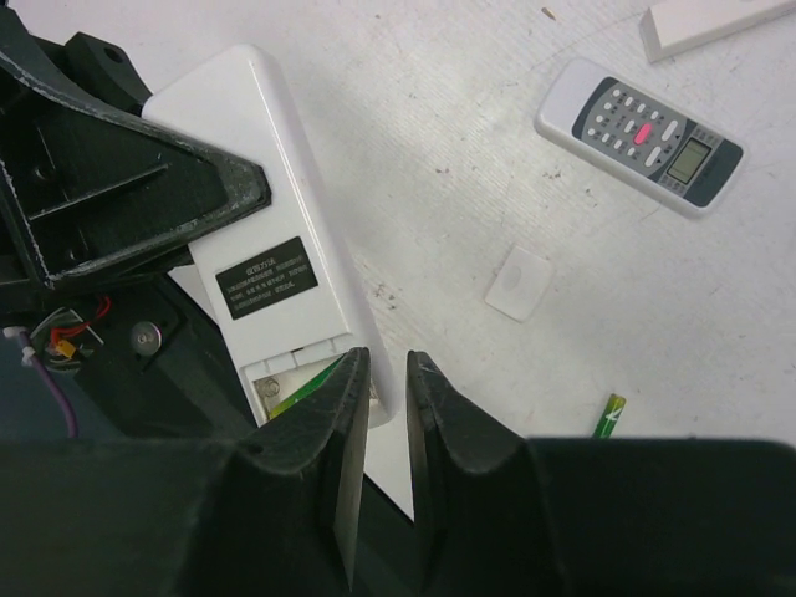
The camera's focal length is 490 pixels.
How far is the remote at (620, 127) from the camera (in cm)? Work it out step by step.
Actual size ≈ 13.1 cm
Endpoints: (551, 89), (728, 187)
Size in the image = √((728 - 551)² + (187 - 89)²) = 202 px
Depth = focal length × actual size / size in the image = 490 × 13.1 / 202 = 31.8 cm
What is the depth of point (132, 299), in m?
0.416
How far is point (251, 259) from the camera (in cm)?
15.8
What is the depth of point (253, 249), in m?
0.157
